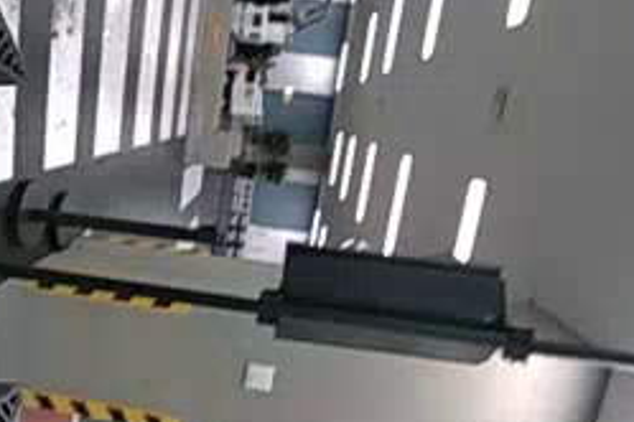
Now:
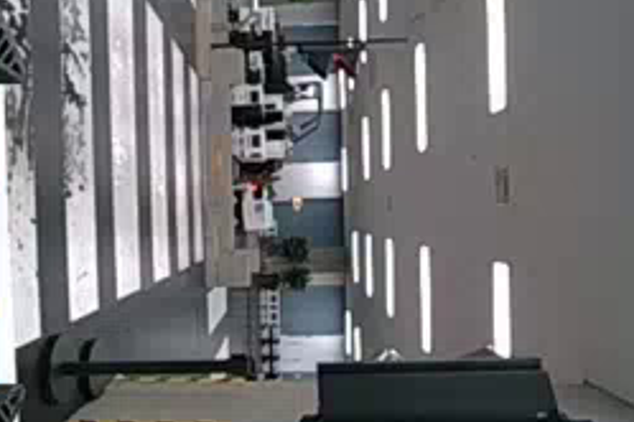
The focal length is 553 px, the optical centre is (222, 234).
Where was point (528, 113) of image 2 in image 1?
[544, 32]
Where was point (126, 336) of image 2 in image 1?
[97, 196]
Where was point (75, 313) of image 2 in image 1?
[49, 162]
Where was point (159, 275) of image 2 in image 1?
[138, 142]
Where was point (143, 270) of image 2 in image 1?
[124, 133]
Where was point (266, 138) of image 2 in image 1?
[268, 19]
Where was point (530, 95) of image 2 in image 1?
[551, 13]
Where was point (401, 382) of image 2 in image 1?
[365, 270]
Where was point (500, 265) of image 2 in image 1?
[478, 182]
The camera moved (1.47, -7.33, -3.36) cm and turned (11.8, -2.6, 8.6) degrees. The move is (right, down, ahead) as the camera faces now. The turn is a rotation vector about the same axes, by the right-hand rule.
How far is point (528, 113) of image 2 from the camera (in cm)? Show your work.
Match in image 1: (544, 32)
Lens distortion: small
With the camera's turn undone = (544, 32) rotated by (-11.8, 2.6, -8.6) degrees = (533, 105)
Disparity in y = 105 - 113 = -8 px, too small to triangulate
Depth ≈ 380.5 cm
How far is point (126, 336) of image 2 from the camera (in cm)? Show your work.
Match in image 1: (97, 196)
Lens distortion: small
With the camera's turn undone = (97, 196) rotated by (-11.8, 2.6, -8.6) degrees = (126, 327)
Disparity in y = 327 - 336 = -9 px, too small to triangulate
Depth ≈ 362.7 cm
